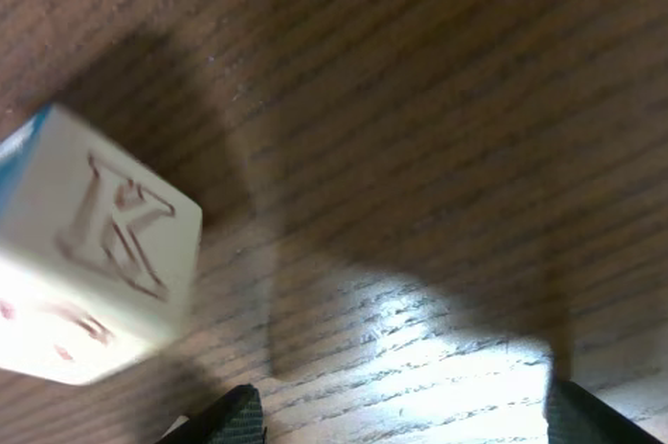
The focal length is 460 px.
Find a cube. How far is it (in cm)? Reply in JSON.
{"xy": [78, 229], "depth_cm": 6.3}
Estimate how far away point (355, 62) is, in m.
0.076
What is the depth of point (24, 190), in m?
0.059
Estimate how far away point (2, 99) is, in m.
0.090
